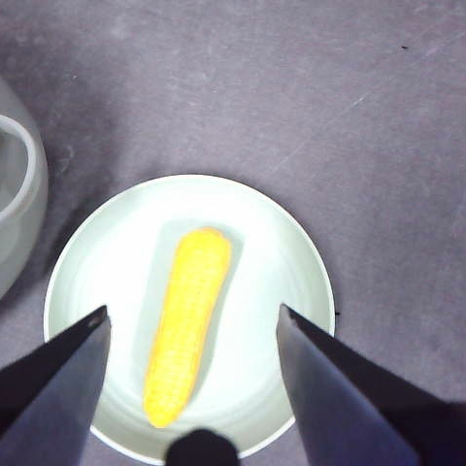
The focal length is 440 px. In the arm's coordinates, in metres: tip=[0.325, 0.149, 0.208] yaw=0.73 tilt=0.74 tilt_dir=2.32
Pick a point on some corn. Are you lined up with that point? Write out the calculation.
Corn: pixel (188, 319)
Spot straight below the gripper: (196, 360)
Error right in the image ≈ -0.005 m
Error up in the image ≈ 0.025 m
Image right, in the arm's axes = (cos(yaw), sin(yaw)) = (cos(0.73), sin(0.73)) = (0.745, 0.667)
Image up, in the arm's axes = (-sin(yaw), cos(yaw)) = (-0.667, 0.745)
Move = error right * image right + error up * image up = -0.005 * (0.745, 0.667) + 0.025 * (-0.667, 0.745) = (-0.020, 0.015) m
Goal = tip + move = (0.325, 0.149) + (-0.020, 0.015) = (0.305, 0.164) m
Length of the move = sqrt((-0.020)^2 + 0.015^2) = 0.025 m
Lined up (within 0.02 m)? 0.025 >= 0.02, so no
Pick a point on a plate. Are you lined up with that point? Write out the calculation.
Plate: pixel (293, 261)
Spot straight below the gripper: (196, 360)
Error right in the image ≈ 0.072 m
Error up in the image ≈ 0.071 m
Image right, in the arm's axes = (cos(yaw), sin(yaw)) = (cos(0.73), sin(0.73)) = (0.745, 0.667)
Image up, in the arm's axes = (-sin(yaw), cos(yaw)) = (-0.667, 0.745)
Move = error right * image right + error up * image up = 0.072 * (0.745, 0.667) + 0.071 * (-0.667, 0.745) = (0.006, 0.101) m
Goal = tip + move = (0.325, 0.149) + (0.006, 0.101) = (0.331, 0.250) m
Length of the move = sqrt(0.006^2 + 0.101^2) = 0.101 m
Lined up (within 0.02 m)? 0.101 >= 0.02, so no
